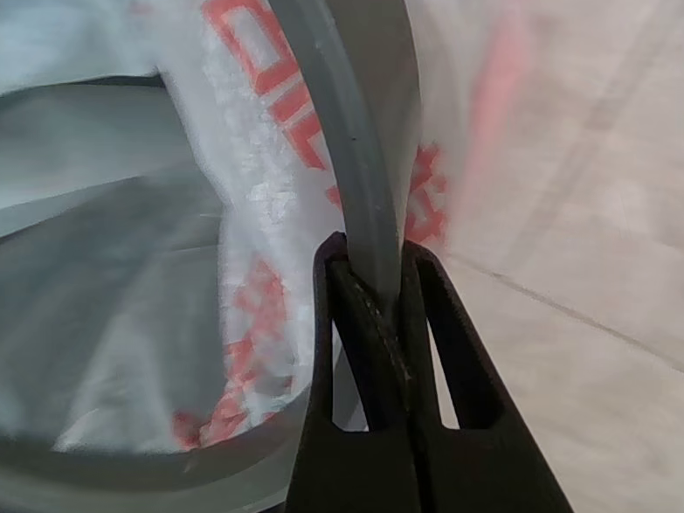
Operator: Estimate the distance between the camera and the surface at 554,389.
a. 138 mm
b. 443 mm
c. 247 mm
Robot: b. 443 mm
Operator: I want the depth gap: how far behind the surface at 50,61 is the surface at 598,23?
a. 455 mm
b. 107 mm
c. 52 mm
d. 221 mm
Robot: b. 107 mm
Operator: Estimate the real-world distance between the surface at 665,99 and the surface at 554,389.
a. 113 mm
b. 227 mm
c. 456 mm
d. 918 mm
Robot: b. 227 mm
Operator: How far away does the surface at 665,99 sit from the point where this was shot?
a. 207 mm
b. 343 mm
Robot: b. 343 mm
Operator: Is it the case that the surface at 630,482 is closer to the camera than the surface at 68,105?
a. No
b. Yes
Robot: a. No
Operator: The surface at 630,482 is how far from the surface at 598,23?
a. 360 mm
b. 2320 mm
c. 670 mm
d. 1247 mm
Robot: a. 360 mm
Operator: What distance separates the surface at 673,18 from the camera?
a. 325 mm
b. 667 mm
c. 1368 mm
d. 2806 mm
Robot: a. 325 mm
